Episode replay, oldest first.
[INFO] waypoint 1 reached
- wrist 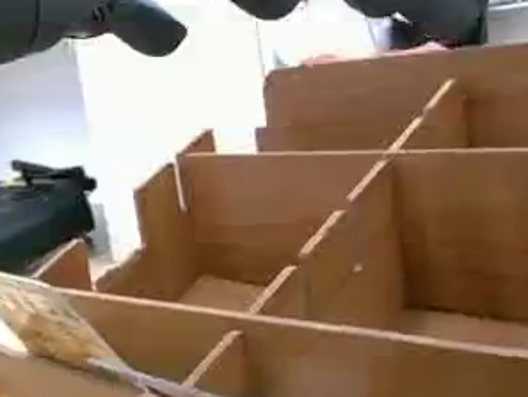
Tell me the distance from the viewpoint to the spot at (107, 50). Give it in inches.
Approximately 24.2 inches.
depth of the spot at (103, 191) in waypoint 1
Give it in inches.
It's roughly 24.3 inches from the lens.
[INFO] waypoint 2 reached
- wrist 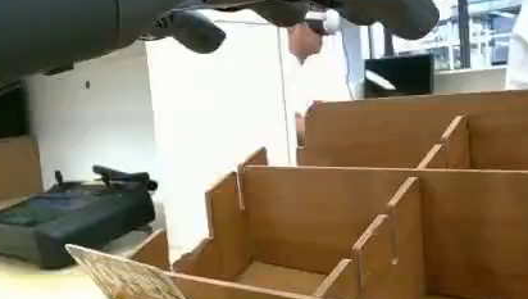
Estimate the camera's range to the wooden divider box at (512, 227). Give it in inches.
It's roughly 7.8 inches from the lens.
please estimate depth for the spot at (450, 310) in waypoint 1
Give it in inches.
Looks like 9.4 inches.
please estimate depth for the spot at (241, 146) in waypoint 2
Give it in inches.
Its depth is about 26.5 inches.
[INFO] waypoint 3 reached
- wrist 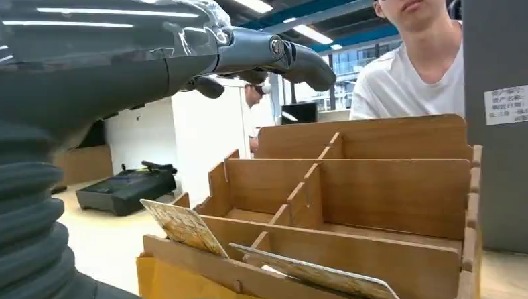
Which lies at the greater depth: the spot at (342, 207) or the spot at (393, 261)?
The spot at (342, 207) is the farther one.
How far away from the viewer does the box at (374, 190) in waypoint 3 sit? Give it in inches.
Roughly 8.3 inches from the viewpoint.
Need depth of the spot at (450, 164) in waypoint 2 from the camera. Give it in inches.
It's 9.2 inches away.
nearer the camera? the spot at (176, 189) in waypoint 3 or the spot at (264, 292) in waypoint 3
The spot at (264, 292) in waypoint 3 sits closer.
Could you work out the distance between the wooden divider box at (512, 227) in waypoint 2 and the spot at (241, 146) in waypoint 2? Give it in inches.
Somewhere around 19.3 inches.
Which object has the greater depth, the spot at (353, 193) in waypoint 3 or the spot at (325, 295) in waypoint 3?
My answer is the spot at (353, 193) in waypoint 3.
